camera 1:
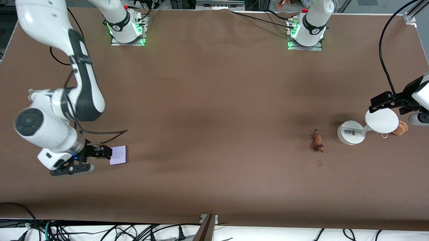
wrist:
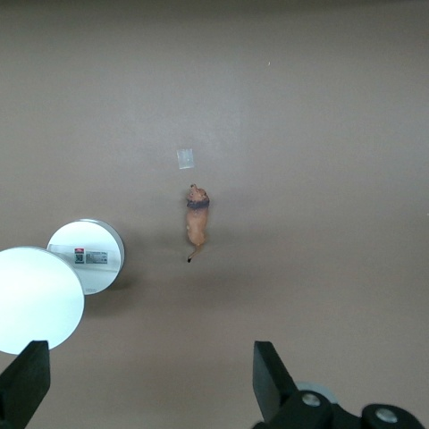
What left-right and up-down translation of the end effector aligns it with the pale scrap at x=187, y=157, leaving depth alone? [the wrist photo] right 1.2 inches and up 4.9 inches
